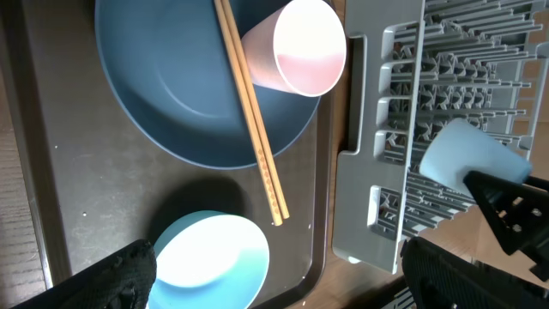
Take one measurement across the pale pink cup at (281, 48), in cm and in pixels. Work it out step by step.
Physical size ≈ 9.0 cm
Edge pixels: (244, 48), (346, 48)
Size in pixels = 346 - 244 = 102 px
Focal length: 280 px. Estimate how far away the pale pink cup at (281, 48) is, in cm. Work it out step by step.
Depth = focal length * physical size / size in pixels = 280 * 9.0 / 102 = 24.7 cm
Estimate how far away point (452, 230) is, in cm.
68.5
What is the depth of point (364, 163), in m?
0.36
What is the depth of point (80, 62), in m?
0.21
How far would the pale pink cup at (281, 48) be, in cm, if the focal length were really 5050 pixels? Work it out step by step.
Depth = focal length * physical size / size in pixels = 5050 * 9.0 / 102 = 445.6 cm
